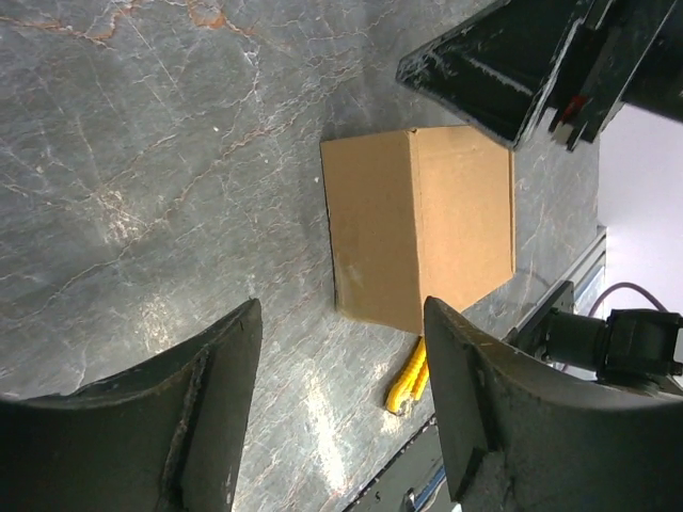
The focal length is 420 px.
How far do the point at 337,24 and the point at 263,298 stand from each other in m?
0.153

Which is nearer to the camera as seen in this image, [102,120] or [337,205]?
[102,120]

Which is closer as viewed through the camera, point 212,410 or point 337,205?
point 212,410

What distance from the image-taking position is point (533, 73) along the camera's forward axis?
175mm

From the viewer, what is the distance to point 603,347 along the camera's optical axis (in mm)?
456

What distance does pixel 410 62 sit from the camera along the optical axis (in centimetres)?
20.9

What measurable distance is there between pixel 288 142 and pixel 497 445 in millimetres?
173

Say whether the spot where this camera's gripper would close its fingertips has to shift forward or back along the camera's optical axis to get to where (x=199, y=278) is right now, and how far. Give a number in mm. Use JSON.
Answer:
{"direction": "forward", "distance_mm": 37}

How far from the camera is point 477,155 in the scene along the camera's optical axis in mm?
231

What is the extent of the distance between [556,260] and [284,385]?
1.457ft

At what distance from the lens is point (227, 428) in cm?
10.8

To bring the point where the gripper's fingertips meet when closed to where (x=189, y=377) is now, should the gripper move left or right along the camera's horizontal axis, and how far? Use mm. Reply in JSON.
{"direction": "left", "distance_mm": 29}

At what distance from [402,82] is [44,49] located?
153mm

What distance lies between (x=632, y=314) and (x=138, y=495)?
0.508 m

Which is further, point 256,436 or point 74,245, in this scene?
point 256,436

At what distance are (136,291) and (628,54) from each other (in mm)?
207

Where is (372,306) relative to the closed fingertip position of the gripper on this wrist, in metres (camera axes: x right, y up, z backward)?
(0.016, -0.008, -0.081)

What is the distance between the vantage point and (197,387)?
0.087m

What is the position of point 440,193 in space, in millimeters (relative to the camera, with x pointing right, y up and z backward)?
(46, 32, -210)

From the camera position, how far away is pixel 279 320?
22.1 cm

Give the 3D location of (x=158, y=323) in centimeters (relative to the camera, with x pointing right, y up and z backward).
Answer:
(-8.0, -2.8, -17.5)

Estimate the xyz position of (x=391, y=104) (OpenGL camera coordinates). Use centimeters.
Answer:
(2.7, 9.8, -26.7)

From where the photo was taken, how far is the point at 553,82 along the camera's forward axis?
0.164 meters

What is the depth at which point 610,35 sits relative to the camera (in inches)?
6.37

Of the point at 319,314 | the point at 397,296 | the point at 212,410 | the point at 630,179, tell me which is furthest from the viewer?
the point at 630,179

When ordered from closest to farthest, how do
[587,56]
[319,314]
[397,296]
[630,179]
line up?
[587,56], [397,296], [319,314], [630,179]

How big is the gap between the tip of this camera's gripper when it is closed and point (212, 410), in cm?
6.2
